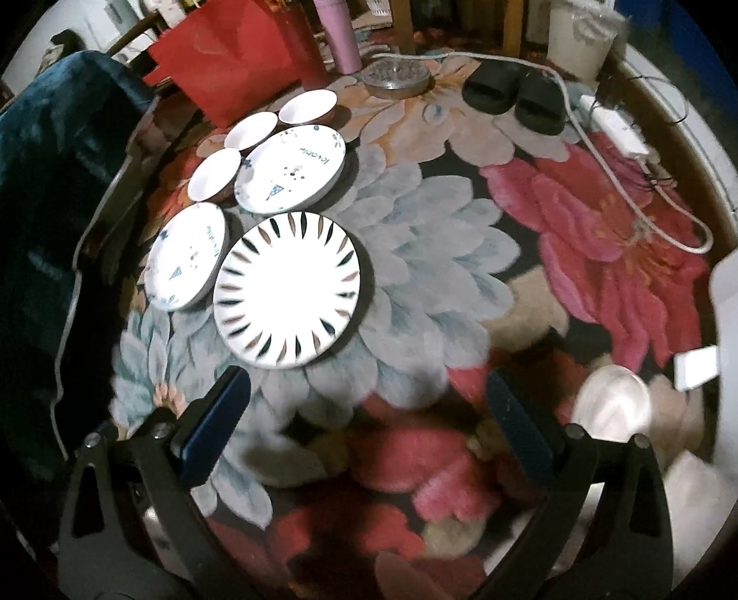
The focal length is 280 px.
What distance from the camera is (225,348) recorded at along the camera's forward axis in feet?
1.136

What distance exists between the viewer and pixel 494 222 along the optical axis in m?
0.333

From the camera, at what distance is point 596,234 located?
29.7cm

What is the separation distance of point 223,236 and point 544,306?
431mm

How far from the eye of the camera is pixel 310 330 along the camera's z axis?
1.062 feet

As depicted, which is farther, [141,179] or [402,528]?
[141,179]

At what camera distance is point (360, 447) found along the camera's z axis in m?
0.276

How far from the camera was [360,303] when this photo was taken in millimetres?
329

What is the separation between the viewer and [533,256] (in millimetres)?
307

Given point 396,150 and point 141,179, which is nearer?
point 396,150

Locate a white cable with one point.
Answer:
(602,160)

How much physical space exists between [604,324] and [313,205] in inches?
17.04

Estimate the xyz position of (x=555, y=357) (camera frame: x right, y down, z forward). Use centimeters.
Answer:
(21.8, 7.2, 26.4)

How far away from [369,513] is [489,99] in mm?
661

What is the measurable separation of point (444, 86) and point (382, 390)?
56.8 cm

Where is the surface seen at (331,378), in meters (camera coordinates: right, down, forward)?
(-0.037, 0.095, 0.308)

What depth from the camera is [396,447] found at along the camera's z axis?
0.269 meters

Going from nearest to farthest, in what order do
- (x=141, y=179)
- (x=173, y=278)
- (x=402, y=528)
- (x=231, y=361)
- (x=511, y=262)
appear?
(x=402, y=528) < (x=511, y=262) < (x=231, y=361) < (x=173, y=278) < (x=141, y=179)
